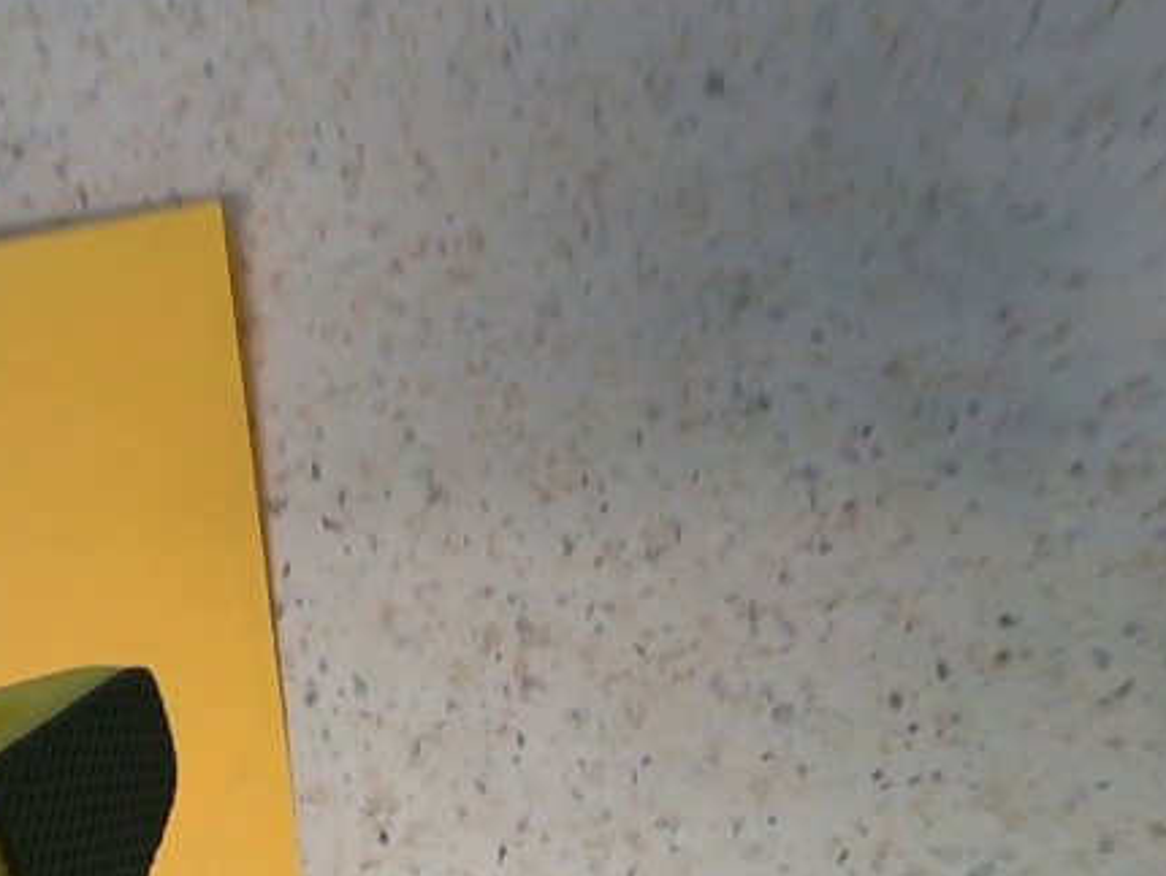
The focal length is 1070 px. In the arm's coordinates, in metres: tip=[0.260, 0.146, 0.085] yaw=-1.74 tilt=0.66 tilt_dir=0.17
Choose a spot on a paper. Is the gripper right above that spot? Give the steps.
Paper: pixel (28, 467)
Going straight down, the gripper lands at: (803, 619)
Offset right in the picture: about -0.153 m
Offset up in the picture: about 0.026 m
Picture right, in the arm's axes = (cos(yaw), sin(yaw)) = (cos(-1.74), sin(-1.74)) = (-0.168, -0.986)
Picture up, in the arm's axes = (-sin(yaw), cos(yaw)) = (0.986, -0.168)
Move = offset right * picture right + offset up * picture up = -0.153 * (-0.168, -0.986) + 0.026 * (0.986, -0.168) = (0.051, 0.146) m
Goal = tip + move = (0.260, 0.146) + (0.051, 0.146) = (0.311, 0.292) m
Length of the move = sqrt(0.051^2 + 0.146^2) = 0.155 m
Lined up (within 0.02 m)? 0.155 >= 0.02, so no
